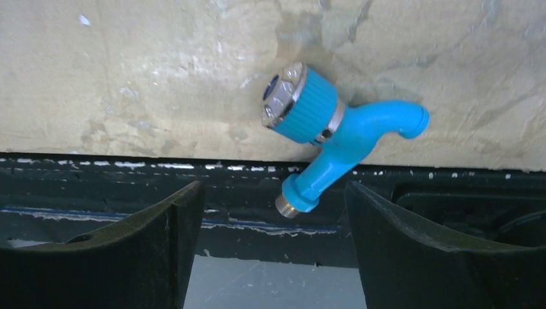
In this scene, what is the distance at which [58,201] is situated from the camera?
256mm

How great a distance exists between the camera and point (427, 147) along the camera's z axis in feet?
0.587

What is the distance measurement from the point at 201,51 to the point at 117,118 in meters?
0.084

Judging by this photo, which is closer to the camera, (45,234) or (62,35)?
(62,35)

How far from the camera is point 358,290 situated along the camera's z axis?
279 mm

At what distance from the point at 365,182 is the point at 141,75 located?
0.165 meters

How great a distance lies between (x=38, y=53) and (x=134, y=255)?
0.562 feet

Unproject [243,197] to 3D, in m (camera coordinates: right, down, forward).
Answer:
(-0.028, 0.031, 0.223)

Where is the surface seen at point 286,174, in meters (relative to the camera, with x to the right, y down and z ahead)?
(0.006, 0.011, 0.203)

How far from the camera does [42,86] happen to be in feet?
0.613

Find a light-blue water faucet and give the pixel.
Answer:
(335, 138)

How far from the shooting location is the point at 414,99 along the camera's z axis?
16.1 cm

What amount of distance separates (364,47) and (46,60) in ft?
0.639

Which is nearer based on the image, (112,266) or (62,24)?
(112,266)

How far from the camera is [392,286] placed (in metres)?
0.091

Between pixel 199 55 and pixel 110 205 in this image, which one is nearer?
pixel 199 55

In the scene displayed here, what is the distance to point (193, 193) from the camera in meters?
0.130

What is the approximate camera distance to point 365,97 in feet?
0.539
